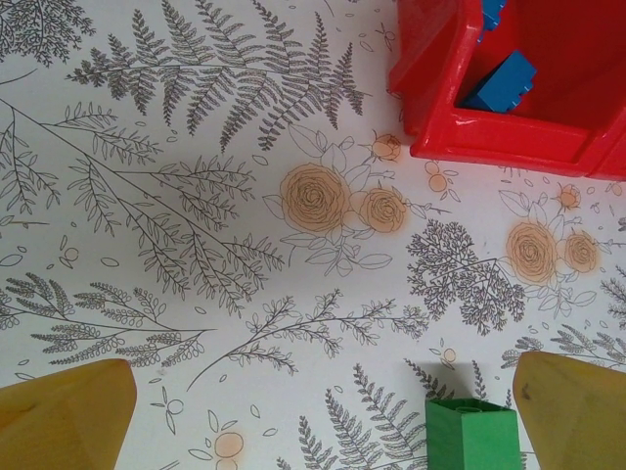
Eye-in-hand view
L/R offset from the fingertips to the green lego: 7 cm right
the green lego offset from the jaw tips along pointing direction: 5 cm
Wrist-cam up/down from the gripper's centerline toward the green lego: down
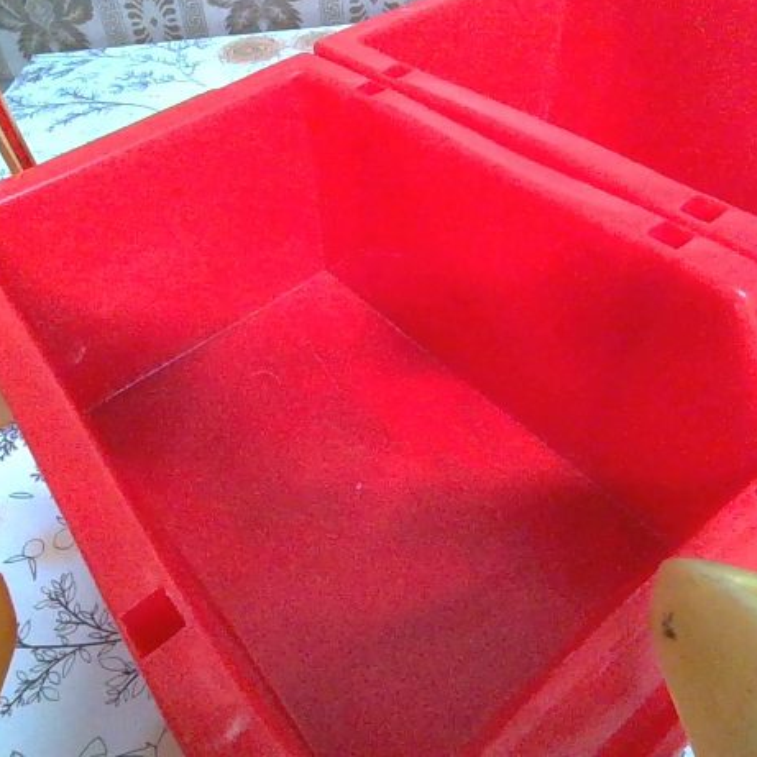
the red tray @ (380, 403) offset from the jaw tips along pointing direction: 11 cm
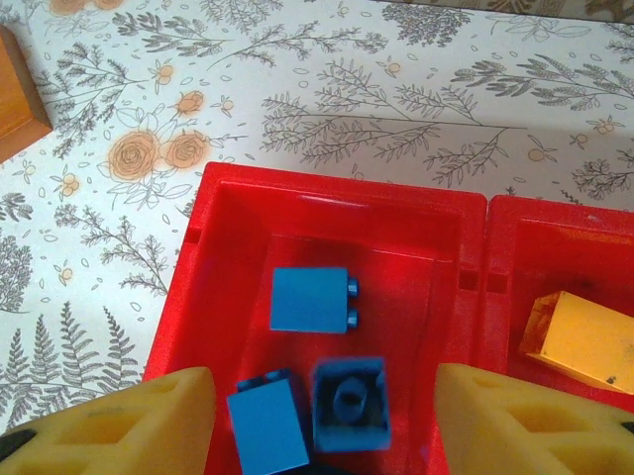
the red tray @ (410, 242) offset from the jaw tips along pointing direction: 11 cm
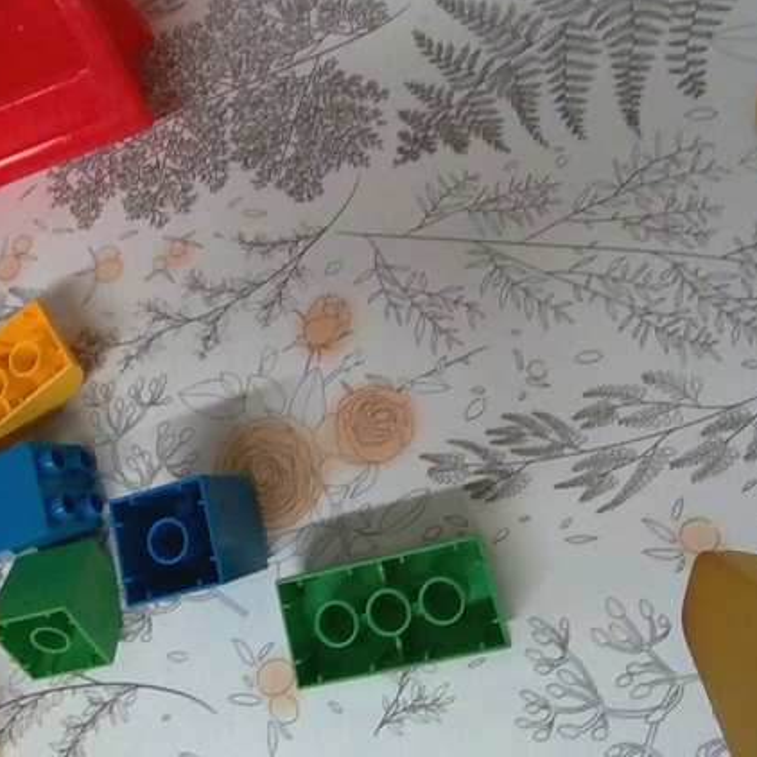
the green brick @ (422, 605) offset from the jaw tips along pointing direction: 8 cm
